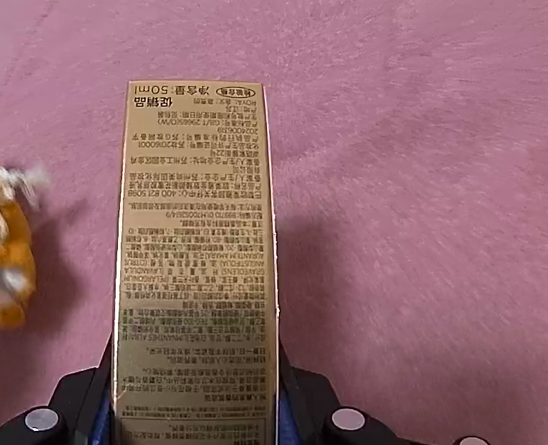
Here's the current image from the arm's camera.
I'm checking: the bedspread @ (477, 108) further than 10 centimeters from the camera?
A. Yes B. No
A. Yes
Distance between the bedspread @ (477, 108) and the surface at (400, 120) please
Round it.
4 centimeters
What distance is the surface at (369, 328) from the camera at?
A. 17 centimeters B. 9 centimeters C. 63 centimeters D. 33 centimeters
A. 17 centimeters
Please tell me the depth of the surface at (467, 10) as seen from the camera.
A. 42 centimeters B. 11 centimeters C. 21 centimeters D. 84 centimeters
C. 21 centimeters
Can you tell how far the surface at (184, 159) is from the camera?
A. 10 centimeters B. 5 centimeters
A. 10 centimeters
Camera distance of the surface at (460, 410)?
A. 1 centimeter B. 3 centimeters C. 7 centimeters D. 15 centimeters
D. 15 centimeters
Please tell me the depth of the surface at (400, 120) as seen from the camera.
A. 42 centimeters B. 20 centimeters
B. 20 centimeters
